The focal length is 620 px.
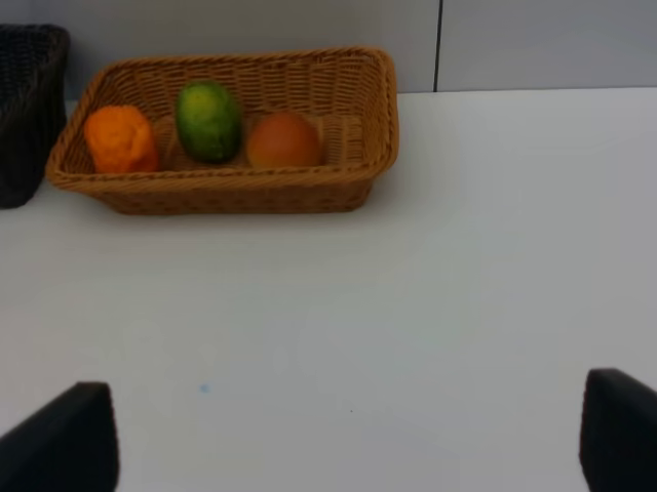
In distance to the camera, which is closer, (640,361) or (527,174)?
(640,361)

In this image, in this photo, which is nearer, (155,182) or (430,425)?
(430,425)

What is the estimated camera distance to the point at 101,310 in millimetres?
492

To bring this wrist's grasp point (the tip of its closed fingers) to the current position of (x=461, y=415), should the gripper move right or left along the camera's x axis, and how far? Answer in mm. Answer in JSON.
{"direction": "right", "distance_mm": 83}

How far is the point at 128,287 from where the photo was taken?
1.660 feet

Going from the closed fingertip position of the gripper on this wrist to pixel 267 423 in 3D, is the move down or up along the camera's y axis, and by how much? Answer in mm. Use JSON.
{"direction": "down", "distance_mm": 84}

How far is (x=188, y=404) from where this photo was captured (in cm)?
42.8

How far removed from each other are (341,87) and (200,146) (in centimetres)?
15.9

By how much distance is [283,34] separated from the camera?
0.626 meters

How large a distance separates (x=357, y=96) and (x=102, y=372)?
1.168ft

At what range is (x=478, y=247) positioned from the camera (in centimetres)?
50.8

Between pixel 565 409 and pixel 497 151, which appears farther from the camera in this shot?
pixel 497 151

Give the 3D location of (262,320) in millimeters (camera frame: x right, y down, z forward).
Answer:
(-50, 53, 472)

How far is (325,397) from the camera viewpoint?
42.3 cm

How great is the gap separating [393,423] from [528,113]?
37.2cm

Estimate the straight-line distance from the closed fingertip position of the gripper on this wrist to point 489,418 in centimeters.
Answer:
31.1

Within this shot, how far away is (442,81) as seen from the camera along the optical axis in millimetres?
655

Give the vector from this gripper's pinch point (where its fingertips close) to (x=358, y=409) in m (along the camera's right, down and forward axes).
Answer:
(0.016, 0.075, 0.295)

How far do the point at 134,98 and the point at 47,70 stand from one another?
8.8 centimetres

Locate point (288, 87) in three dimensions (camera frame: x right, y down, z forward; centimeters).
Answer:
(-3.9, -16.6, 63.0)

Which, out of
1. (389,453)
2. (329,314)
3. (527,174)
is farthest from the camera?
(527,174)

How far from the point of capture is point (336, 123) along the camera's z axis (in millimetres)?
626

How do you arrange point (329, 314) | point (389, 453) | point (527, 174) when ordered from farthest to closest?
point (527, 174), point (329, 314), point (389, 453)

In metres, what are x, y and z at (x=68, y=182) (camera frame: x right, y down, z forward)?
(-0.208, -0.055, 0.502)

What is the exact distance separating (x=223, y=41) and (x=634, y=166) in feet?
1.355

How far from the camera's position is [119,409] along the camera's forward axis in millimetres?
429

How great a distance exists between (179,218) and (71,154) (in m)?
0.105
